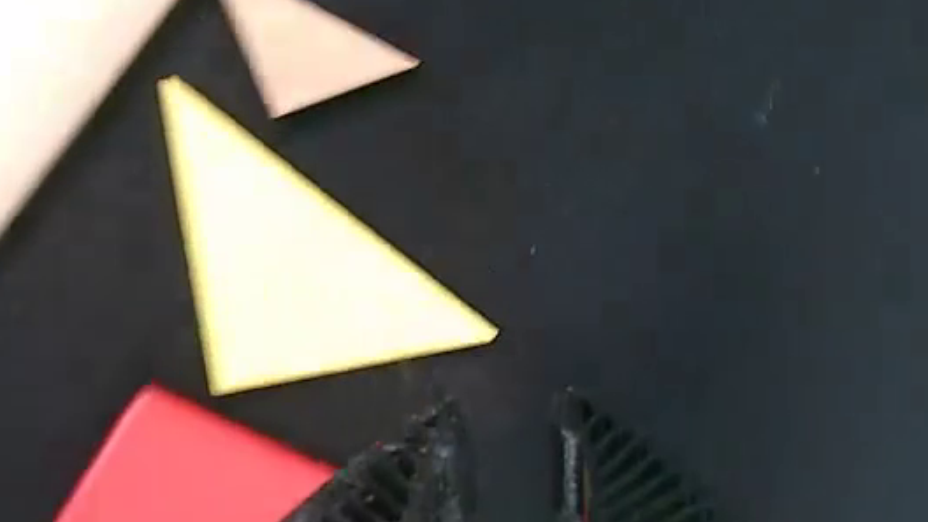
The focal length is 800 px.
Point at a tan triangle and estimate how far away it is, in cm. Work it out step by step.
Position in the image: (308, 57)
Opposite edges: (265, 102), (316, 6)
Span in pixels = sqrt((316 - 265)**2 + (102 - 6)**2) = 109 px
Real span ~ 2.5 cm
Distance = focal length * real span / span in pixels = 800 * 2.5 / 109 = 18.3 cm
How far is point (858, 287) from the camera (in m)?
0.272
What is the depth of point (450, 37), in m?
0.199
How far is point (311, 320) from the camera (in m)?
0.197
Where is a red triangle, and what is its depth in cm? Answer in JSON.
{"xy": [183, 487], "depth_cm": 19.0}
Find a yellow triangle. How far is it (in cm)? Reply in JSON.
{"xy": [304, 294], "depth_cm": 19.5}
